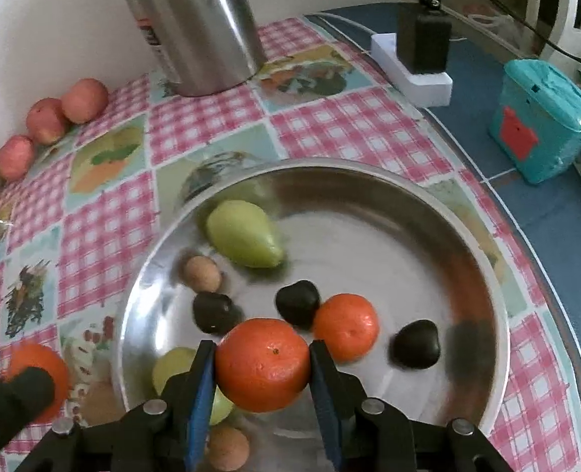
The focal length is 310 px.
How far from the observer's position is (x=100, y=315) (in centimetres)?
20.3

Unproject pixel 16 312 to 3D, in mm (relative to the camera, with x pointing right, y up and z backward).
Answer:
(-288, -73, -222)

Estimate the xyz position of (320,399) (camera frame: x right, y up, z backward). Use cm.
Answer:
(1.1, -5.1, -8.7)

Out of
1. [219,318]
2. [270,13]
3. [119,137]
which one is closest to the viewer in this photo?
[219,318]

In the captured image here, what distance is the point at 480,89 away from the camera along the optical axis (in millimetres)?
265

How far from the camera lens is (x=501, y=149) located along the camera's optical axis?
8.73 inches

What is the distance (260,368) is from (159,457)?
0.150ft

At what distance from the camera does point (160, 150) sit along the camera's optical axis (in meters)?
0.280

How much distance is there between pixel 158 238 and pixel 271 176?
3.33 inches

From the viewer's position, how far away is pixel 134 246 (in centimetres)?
23.0

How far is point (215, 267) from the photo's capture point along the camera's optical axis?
0.627 feet

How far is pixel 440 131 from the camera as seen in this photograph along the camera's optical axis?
0.239m

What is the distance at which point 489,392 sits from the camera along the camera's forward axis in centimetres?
11.6

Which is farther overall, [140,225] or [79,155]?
[79,155]

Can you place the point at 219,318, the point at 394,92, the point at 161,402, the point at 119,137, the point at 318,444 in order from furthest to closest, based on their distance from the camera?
1. the point at 119,137
2. the point at 394,92
3. the point at 219,318
4. the point at 318,444
5. the point at 161,402

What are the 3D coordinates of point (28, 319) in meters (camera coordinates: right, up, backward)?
(-0.257, -0.075, -0.214)

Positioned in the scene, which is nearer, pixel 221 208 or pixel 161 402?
pixel 161 402

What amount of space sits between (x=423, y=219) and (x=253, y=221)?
0.339ft

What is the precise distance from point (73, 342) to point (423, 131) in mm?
345

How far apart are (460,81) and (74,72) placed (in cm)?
52.0

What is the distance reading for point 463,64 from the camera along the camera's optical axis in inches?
11.57

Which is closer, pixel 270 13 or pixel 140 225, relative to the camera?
pixel 140 225
